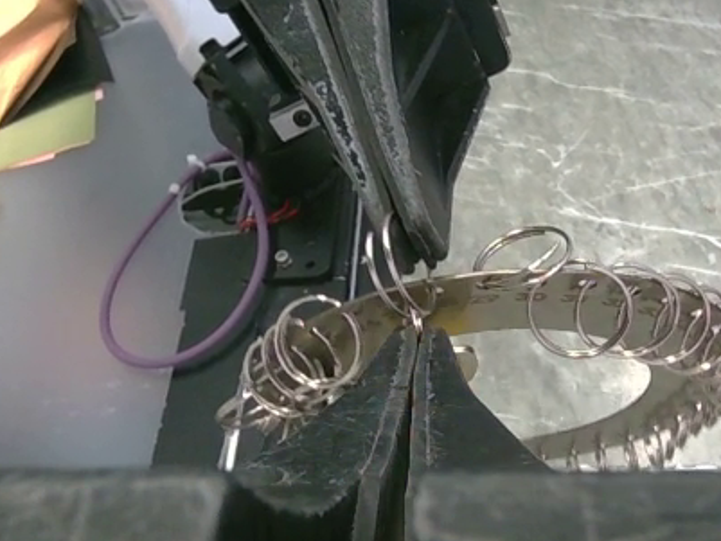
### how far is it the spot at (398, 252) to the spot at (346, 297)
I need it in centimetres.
36.1

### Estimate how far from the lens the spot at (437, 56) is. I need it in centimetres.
19.1

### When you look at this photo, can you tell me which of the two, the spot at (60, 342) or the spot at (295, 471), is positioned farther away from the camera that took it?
spot at (60, 342)

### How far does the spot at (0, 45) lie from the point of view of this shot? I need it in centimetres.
73.5

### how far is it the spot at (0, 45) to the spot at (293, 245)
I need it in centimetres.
41.7

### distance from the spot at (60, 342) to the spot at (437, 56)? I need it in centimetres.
44.7

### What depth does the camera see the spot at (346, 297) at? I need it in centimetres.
51.3

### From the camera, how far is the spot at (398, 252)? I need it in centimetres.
15.4

